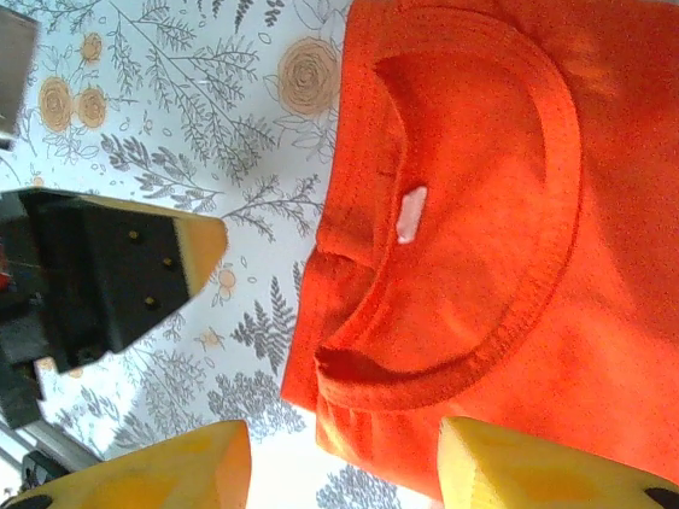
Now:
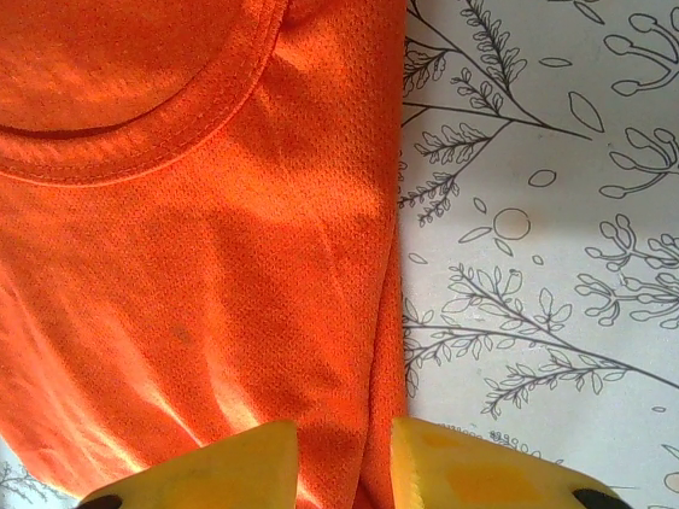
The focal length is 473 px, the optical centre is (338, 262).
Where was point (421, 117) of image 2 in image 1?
out of view
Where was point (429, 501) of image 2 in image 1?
on the gripper
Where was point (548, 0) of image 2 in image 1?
out of view
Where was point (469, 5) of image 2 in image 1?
out of view
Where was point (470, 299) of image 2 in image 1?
out of view
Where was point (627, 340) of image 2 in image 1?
out of view
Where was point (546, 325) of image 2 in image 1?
out of view
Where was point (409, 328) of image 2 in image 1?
out of view
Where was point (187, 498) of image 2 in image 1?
on the gripper
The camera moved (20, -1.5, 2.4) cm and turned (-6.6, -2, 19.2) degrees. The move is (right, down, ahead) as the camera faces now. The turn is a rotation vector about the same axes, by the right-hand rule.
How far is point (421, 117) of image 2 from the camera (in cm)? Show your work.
In image 1: out of view, so can't triangulate
Depth by eye ≈ 12.0 cm
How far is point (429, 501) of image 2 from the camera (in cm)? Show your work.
In image 1: it moves with the camera, so can't triangulate
Depth by eye ≈ 6.2 cm
